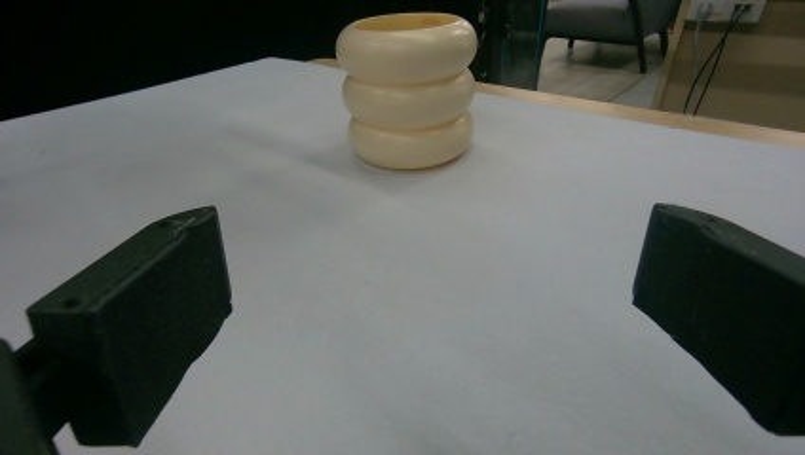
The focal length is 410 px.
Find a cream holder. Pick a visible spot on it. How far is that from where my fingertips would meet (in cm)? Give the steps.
Where the fingertips would meet: at (434, 251), depth ≈ 11.2 cm
Cream holder: at (403, 52), depth ≈ 26.6 cm
Ahead = object depth - fingertip depth = 26.6 - 11.2 = 15.4 cm
Right of the fingertips ≈ -0.8 cm
Down from the fingertips ≈ -12.0 cm
Distance = √(ahead² + right² + down²) = √(15.4² + (-0.8)² + (-12.0)²) = 19.5 cm
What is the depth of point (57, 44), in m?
0.64
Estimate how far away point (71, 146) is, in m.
0.40
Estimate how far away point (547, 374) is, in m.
0.17
